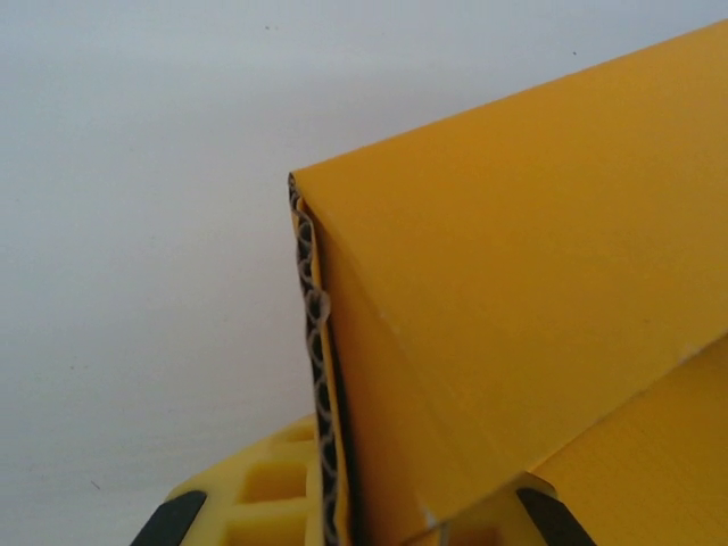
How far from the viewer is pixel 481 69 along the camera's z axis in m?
0.279

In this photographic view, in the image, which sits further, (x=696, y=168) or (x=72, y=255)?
(x=72, y=255)

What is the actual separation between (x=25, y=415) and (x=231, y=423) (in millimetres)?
72

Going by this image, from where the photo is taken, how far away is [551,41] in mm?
306

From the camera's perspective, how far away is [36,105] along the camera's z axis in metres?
0.209

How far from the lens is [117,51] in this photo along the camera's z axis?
231 millimetres

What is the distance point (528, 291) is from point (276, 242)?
149 millimetres

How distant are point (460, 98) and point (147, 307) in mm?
206

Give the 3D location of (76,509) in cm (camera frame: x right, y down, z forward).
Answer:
(-9.6, 8.0, 15.0)

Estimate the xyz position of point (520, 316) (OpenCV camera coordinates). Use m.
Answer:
(0.025, 0.007, 0.068)

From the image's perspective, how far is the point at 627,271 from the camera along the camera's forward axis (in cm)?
7.4

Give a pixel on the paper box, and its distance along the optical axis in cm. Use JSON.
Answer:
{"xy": [512, 320], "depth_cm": 6.8}

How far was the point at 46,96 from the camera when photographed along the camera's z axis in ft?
0.697

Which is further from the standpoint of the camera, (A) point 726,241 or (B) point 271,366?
(B) point 271,366

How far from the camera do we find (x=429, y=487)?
56mm

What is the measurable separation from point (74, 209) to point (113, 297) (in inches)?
1.80

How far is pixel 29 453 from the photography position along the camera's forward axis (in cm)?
15.4

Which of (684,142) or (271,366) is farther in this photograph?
(271,366)
